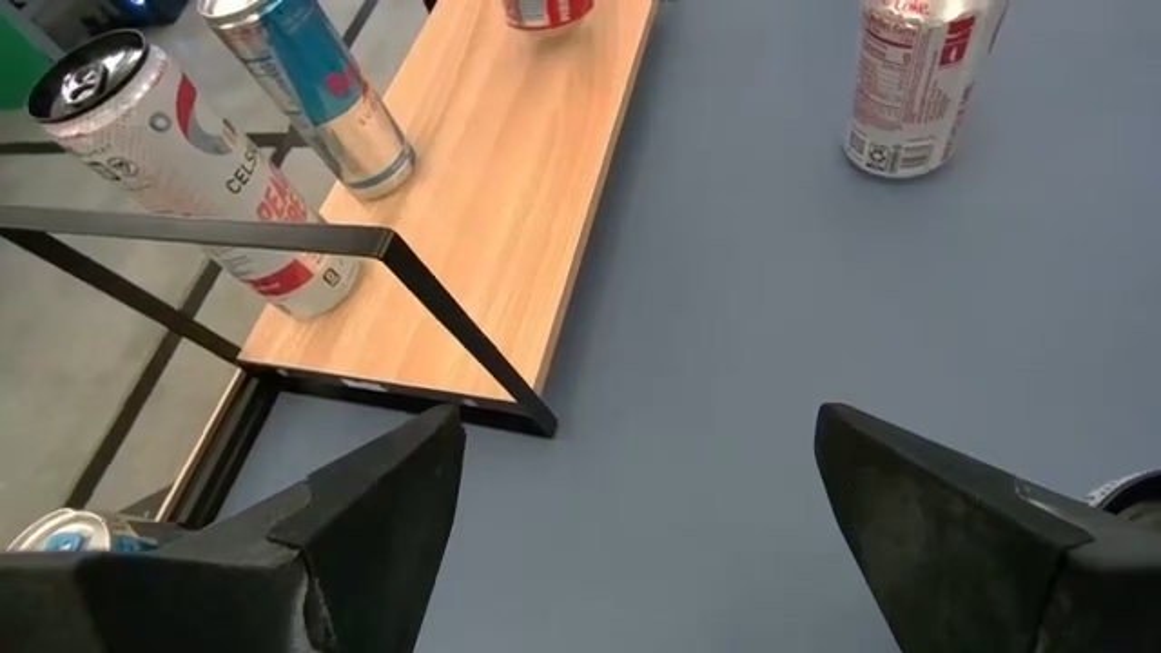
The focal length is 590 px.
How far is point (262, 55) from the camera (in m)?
0.303
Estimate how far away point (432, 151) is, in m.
0.416
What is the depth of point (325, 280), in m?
0.345
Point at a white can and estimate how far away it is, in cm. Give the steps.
Location: (929, 37)
Opposite edges: (859, 76), (970, 92)
Size in the image = sqrt((970 - 859)^2 + (92 - 76)^2) = 112 px
Real size: about 5.7 cm
Depth = focal length * real size / size in the image = 590 * 5.7 / 112 = 30.0 cm
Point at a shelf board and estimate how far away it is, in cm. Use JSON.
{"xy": [505, 97], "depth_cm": 42.9}
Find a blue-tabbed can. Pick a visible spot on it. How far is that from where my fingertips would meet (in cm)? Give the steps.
Where the fingertips would meet: pixel (640, 434), depth: about 11.0 cm
Blue-tabbed can: pixel (276, 33), depth: about 29.6 cm
Forward = object depth - fingertip depth = 29.6 - 11.0 = 18.6 cm
Right of the fingertips: about -16.7 cm
Down from the fingertips: about -17.1 cm
Distance = sqrt(forward^2 + right^2 + down^2) = sqrt(18.6^2 + (-16.7)^2 + (-17.1)^2) = 30.3 cm
